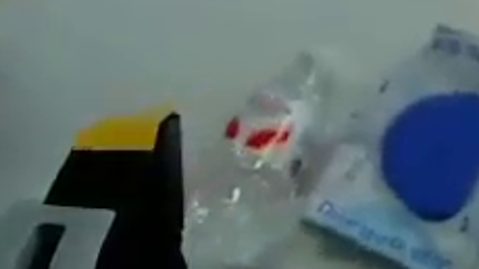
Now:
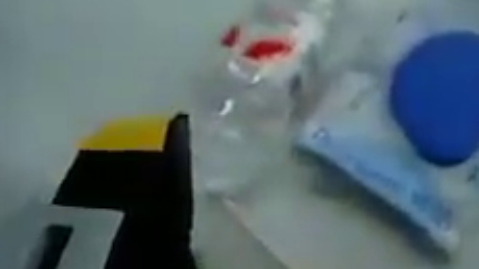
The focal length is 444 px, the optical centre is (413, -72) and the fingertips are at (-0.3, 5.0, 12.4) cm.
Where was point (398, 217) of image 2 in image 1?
out of view
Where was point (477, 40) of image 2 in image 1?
[456, 100]
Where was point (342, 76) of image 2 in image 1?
[336, 150]
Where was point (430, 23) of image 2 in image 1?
[411, 90]
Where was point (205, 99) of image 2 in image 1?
[214, 188]
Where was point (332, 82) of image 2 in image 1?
[327, 157]
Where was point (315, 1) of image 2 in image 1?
[303, 84]
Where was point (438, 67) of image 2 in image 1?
[423, 131]
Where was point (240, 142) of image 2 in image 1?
[252, 223]
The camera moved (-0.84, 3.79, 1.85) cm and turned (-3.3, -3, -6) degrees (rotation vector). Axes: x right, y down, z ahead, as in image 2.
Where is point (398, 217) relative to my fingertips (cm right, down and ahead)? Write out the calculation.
In image 1: out of view, so can't triangulate
Depth by eye ~ 20.5 cm
Right of the camera ~ -0.9 cm
Down from the camera ~ 15.8 cm
From the fingertips = (right, down, depth) - fingertips = (-0.9, 15.8, 20.5) - (-0.3, 5.0, 12.4) = (-0.6, 10.8, 8.1) cm
Between the fingers? no
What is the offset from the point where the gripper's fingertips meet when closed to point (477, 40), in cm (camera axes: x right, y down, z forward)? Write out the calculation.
In image 1: (456, 100)
Lens distortion: too large to triangulate
Depth by eye ~ 30.8 cm
Right of the camera ~ 4.6 cm
Down from the camera ~ 8.0 cm
From the fingertips = (right, down, depth) - fingertips = (4.6, 8.0, 30.8) - (-0.3, 5.0, 12.4) = (4.9, 3.0, 18.4) cm
Between the fingers? no
